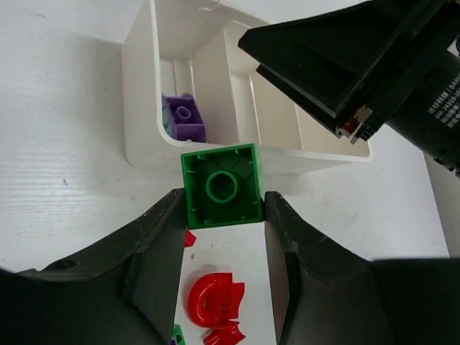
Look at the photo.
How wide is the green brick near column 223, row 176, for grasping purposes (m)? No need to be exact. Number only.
0.03

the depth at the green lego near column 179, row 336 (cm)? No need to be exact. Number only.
29

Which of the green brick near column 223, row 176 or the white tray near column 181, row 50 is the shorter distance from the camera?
green brick

